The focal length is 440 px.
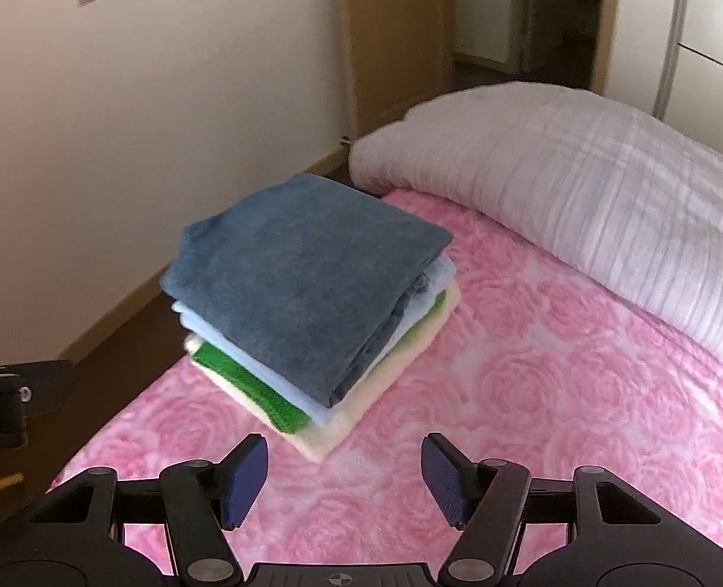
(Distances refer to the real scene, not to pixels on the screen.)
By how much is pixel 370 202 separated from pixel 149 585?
1.685ft

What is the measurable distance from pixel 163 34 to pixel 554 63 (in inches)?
115.08

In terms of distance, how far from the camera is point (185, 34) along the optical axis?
109.5 centimetres

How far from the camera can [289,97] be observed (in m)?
1.536

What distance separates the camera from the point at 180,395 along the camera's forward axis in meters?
0.502

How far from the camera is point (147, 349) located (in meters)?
1.303

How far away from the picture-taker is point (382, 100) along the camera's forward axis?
1.779 metres

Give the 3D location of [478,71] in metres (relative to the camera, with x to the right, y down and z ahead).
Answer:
(0.814, -1.538, 2.709)

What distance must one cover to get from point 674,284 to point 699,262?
5.6 cm

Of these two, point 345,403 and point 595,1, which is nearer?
point 345,403

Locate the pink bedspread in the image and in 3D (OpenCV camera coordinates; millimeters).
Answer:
[549,399], at (230, 124, 495)

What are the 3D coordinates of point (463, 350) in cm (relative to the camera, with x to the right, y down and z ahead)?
(12.9, 7.0, 54.7)

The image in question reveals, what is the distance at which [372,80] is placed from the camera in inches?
66.08

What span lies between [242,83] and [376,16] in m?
0.611

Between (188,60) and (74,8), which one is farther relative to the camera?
(188,60)

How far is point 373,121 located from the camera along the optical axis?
1812 mm

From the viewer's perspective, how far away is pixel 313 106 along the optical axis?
1655 mm

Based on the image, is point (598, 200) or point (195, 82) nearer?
point (598, 200)
